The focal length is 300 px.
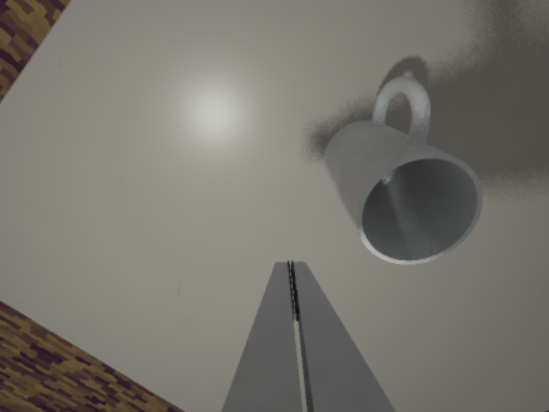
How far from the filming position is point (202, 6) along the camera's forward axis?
21.8 centimetres

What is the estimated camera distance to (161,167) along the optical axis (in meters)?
0.271

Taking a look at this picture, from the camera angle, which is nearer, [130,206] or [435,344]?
[130,206]

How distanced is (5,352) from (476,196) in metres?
2.131

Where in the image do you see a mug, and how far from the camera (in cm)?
[408, 196], 24.4 cm

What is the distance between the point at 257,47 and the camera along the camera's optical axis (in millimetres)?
232

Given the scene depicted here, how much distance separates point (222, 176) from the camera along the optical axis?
27.6cm

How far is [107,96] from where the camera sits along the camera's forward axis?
24.3 centimetres

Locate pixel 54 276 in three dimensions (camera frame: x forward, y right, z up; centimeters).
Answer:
(31.9, -23.7, -7.5)

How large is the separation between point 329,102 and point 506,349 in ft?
1.235

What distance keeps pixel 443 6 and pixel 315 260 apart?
0.801 ft

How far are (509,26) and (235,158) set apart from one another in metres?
0.241

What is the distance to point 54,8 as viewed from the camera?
2.939ft

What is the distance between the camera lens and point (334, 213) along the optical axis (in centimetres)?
29.6

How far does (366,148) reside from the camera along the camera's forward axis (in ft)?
0.646

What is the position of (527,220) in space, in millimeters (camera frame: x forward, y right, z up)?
(306, 250, -13)
